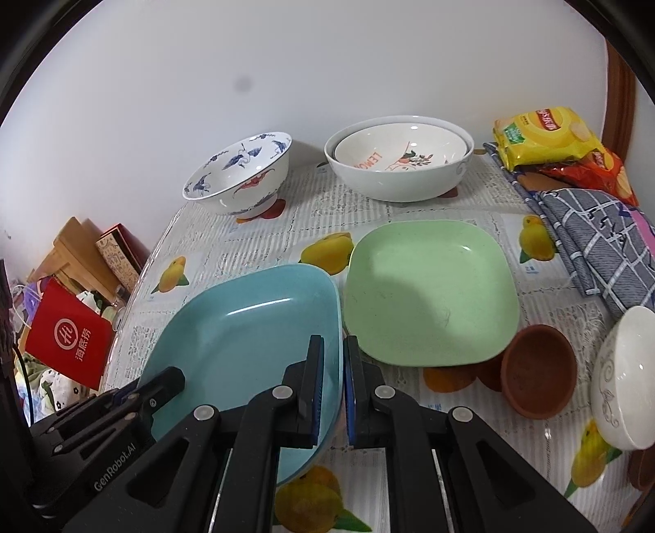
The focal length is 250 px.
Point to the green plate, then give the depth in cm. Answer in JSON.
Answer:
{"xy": [430, 291], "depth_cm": 21.9}

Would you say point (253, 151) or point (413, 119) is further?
point (253, 151)

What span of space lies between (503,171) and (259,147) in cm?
40.2

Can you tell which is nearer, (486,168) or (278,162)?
(278,162)

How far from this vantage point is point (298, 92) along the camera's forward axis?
1.062 feet

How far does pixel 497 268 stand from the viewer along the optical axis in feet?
0.645

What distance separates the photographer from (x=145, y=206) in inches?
19.47

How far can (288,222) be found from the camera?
1.070 ft

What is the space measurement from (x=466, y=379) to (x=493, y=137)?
0.416 meters

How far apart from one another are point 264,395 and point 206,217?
0.409 meters

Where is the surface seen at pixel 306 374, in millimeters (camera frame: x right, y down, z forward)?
(-10, 36, 90)

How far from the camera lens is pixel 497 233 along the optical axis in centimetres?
23.7

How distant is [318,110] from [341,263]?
0.278 meters

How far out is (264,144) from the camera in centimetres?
37.3

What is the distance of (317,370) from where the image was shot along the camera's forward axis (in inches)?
3.70

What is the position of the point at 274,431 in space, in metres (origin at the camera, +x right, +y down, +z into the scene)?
(-0.017, 0.044, 0.063)

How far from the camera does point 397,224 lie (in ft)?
0.779

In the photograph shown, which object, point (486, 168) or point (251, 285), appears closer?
point (251, 285)
